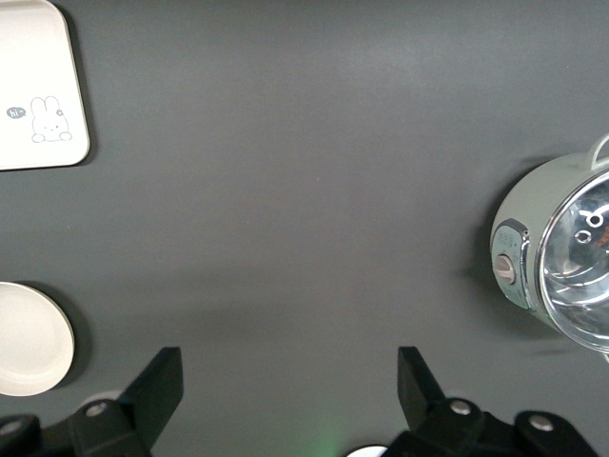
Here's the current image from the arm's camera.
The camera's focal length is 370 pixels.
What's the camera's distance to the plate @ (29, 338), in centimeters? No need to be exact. Around 60cm.
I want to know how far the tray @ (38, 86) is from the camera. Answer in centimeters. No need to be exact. I'd estimate 52cm.
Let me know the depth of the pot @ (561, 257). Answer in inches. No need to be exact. It's roughly 20in from the lens.
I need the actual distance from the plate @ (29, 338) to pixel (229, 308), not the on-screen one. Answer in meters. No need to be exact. 0.34m or so.
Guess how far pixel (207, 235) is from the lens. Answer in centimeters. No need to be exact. About 57cm from the camera.
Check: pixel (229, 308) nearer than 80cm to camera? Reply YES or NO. YES.
